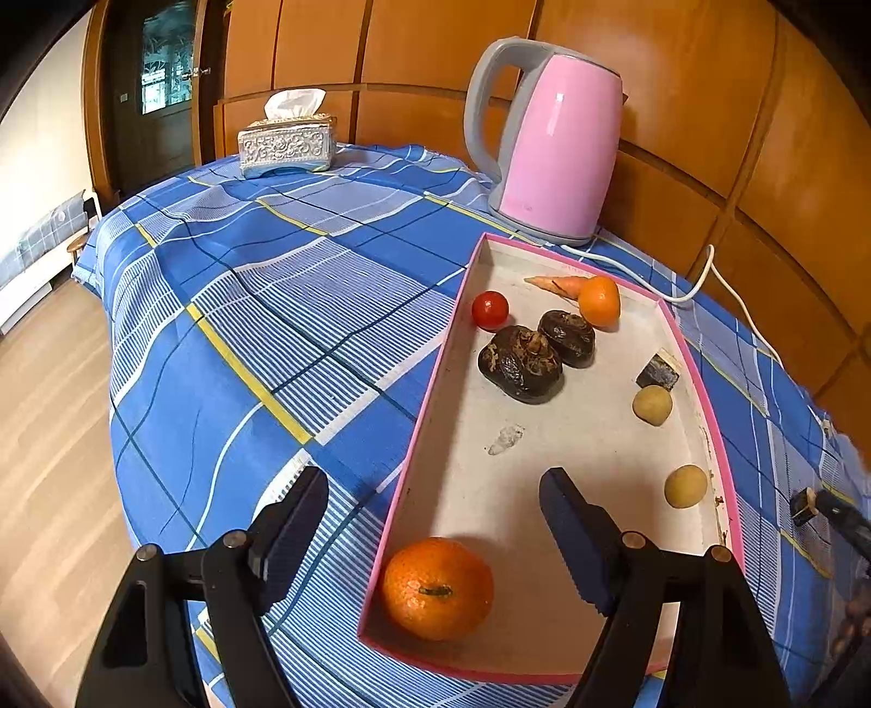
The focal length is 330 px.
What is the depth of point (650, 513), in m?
0.15
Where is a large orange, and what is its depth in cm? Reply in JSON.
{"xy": [436, 589], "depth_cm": 8.6}
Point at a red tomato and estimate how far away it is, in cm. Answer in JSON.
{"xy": [491, 305], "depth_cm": 21.4}
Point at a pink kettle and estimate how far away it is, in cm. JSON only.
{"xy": [551, 170], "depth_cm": 29.6}
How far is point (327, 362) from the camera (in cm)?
18.8
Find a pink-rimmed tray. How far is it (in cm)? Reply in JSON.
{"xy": [464, 493], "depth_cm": 14.7}
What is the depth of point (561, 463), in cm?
16.4
